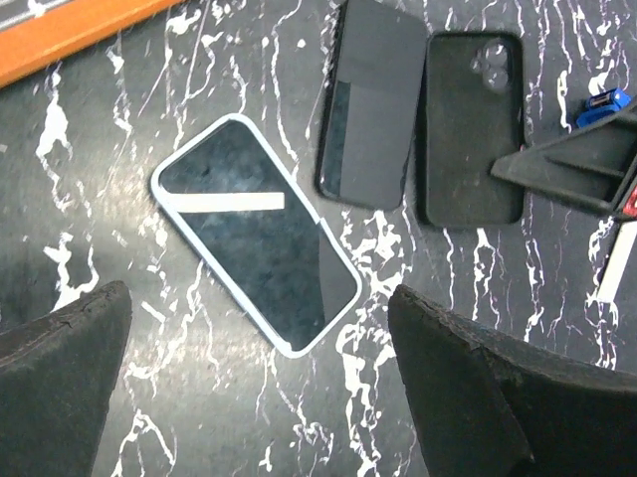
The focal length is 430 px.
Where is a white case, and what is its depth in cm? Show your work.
Position in the image: (255, 234)
Endpoints: (188, 141), (330, 329)
Size in the image = √((330 − 188)² + (329 − 141)²) = 236 px
Physical size ≈ 15.3 cm
Distance from the camera = focal length × physical size / size in the image = 430 × 15.3 / 236 = 27.9 cm
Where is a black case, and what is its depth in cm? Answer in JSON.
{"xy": [474, 130], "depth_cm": 32.8}
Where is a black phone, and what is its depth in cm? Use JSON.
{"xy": [373, 98], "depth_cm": 30.7}
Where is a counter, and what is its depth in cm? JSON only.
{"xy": [0, 248], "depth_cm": 22.7}
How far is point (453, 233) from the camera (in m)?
0.346
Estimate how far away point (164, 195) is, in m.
0.248
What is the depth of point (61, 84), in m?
0.237
